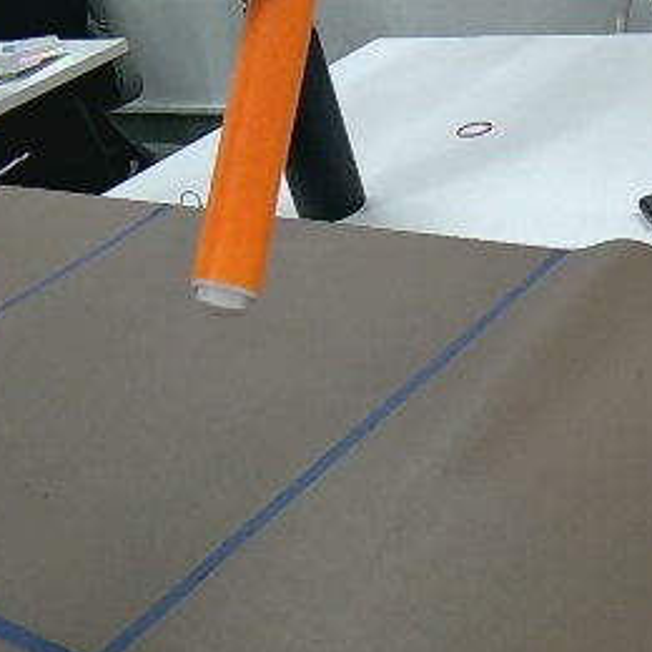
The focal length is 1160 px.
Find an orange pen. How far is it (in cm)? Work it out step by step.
Location: (239, 226)
Endpoints: (227, 112), (291, 125)
Span in the image = √((291 − 227)² + (125 − 112)²) = 65 px
Actual span ≈ 1.5 cm
Distance from the camera = focal length × actual span / span in the image = 1160 × 1.5 / 65 = 26.8 cm
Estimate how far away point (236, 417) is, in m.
0.66
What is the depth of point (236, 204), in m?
0.26
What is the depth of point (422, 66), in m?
1.49
